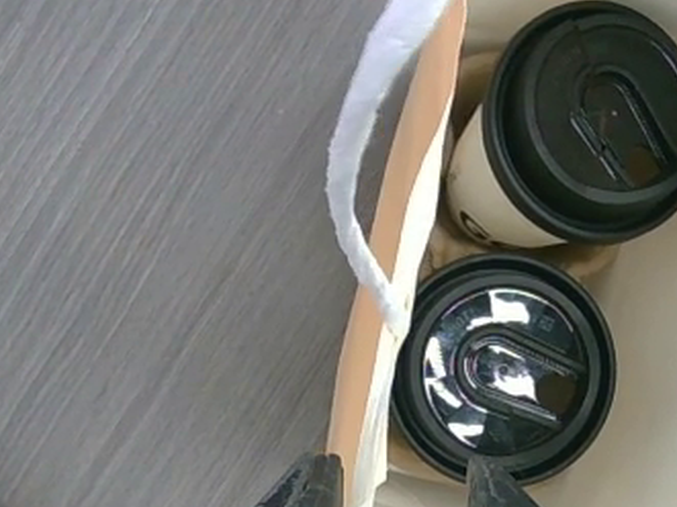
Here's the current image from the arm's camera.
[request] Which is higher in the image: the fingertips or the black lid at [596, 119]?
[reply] the black lid at [596, 119]
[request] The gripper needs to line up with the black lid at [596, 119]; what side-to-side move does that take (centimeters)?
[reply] right: 6.7 centimeters
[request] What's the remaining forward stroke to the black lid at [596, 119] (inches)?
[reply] approximately 6.6 inches
